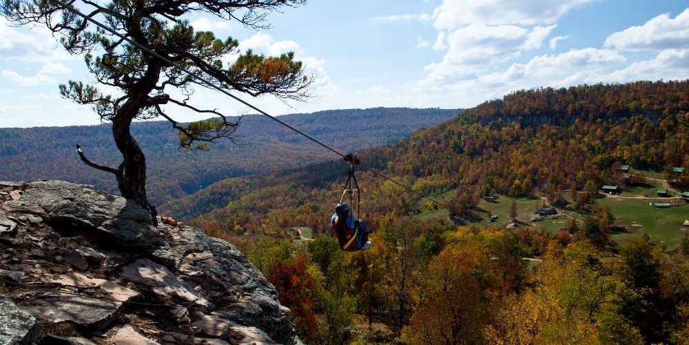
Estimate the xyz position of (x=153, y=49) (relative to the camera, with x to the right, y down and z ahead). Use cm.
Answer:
(-505, -326, 1045)

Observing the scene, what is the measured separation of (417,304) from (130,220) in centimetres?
2974

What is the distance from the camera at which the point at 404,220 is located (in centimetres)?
4400

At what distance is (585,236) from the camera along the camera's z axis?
7825 centimetres

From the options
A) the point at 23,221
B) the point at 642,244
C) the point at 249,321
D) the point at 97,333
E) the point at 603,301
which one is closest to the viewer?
the point at 97,333

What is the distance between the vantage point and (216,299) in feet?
31.0

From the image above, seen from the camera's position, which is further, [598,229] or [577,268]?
[598,229]

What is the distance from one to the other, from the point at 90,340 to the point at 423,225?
75565 millimetres

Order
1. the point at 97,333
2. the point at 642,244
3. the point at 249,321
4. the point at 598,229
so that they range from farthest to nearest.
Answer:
the point at 598,229
the point at 642,244
the point at 249,321
the point at 97,333

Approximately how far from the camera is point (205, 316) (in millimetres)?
8188

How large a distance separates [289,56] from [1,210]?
781 centimetres

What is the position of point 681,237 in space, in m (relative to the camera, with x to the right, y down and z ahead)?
(66.40, 12.68, 77.62)

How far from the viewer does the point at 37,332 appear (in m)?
4.88

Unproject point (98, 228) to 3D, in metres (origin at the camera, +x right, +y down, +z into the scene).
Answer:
(-5.41, 1.24, 8.68)

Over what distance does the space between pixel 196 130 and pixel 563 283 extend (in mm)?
29282

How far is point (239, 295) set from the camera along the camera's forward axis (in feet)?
33.2

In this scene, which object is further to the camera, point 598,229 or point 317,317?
point 598,229

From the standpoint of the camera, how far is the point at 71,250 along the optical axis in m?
7.65

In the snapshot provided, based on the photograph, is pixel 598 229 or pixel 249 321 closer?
pixel 249 321

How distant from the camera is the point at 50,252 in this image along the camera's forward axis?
749 cm

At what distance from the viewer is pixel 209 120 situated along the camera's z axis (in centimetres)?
1292

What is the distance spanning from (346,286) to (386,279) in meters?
3.87

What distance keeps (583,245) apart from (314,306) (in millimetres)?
31339
